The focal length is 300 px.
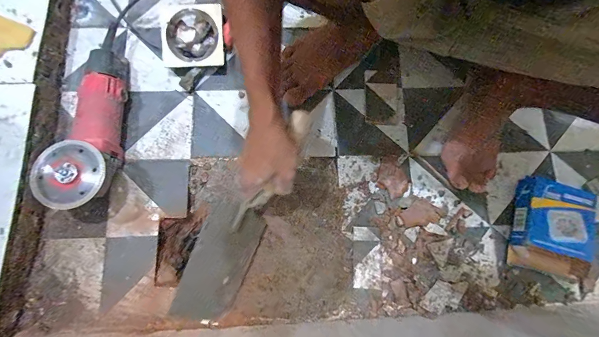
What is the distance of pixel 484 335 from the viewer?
39.9 centimetres

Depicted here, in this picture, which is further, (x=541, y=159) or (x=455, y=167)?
(x=541, y=159)

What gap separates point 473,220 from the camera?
0.50m

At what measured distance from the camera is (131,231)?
0.48 meters

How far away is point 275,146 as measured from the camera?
0.39 meters

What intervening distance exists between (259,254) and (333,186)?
166 millimetres

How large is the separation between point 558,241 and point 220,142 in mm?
555

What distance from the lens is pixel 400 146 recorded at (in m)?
0.53

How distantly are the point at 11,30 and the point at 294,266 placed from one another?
22.75 inches

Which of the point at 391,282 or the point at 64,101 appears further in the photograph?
the point at 64,101

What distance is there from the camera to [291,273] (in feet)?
1.60

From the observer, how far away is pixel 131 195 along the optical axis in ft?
1.62

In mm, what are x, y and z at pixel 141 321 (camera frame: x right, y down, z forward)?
(-241, 233, 455)

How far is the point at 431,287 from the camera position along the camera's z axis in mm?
445

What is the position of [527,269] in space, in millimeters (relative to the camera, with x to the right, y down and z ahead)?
(364, 161, 480)

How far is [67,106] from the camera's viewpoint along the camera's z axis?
1.727 ft

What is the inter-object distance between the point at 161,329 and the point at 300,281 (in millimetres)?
217

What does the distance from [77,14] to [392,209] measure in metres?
0.67

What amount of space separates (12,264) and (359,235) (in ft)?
1.67

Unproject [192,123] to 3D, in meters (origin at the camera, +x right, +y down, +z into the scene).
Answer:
(-0.187, -0.079, 0.527)
